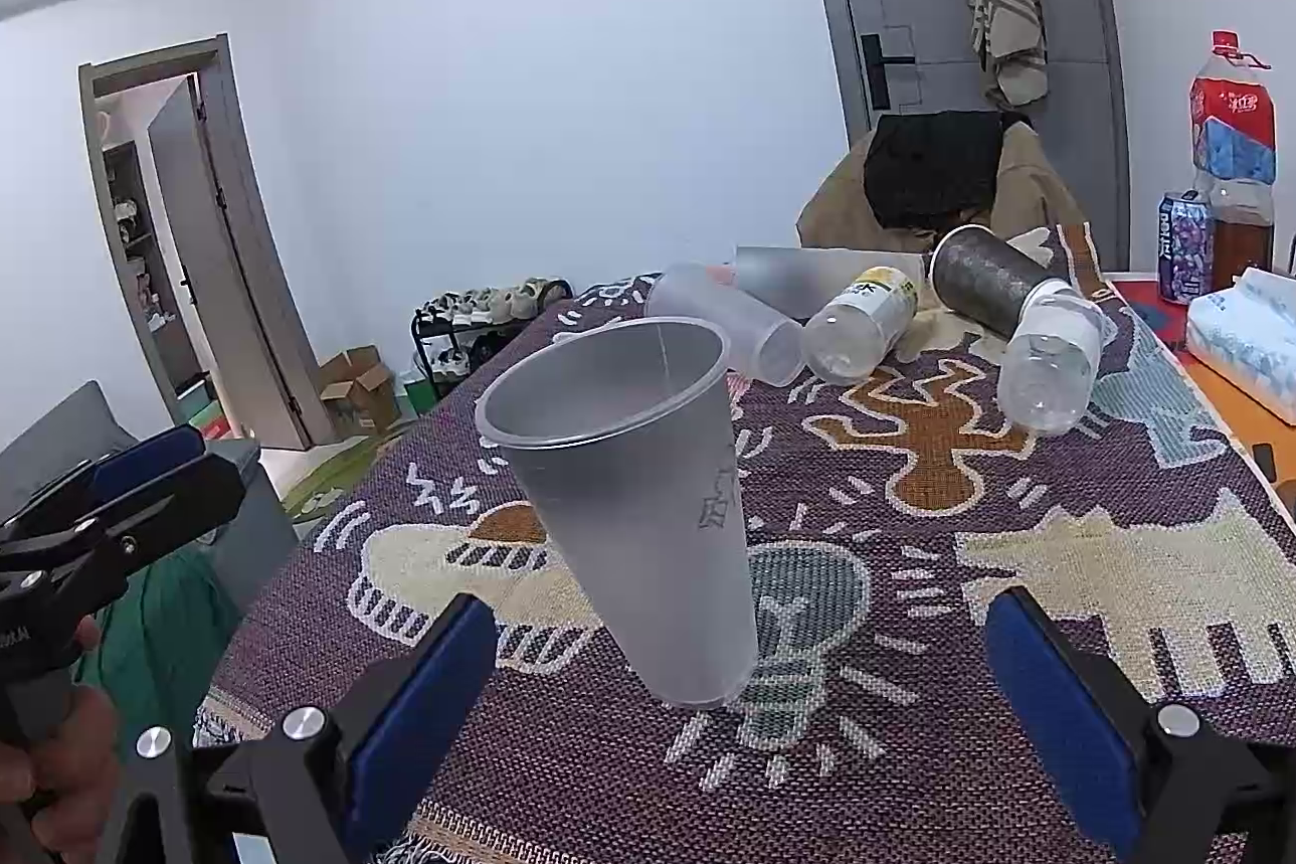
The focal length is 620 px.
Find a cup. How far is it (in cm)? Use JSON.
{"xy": [595, 450], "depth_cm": 16.5}
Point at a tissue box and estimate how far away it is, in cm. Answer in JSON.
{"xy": [1260, 332], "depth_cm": 34.2}
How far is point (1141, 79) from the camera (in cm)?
129.8
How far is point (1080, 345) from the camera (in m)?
0.349
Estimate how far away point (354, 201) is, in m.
2.117
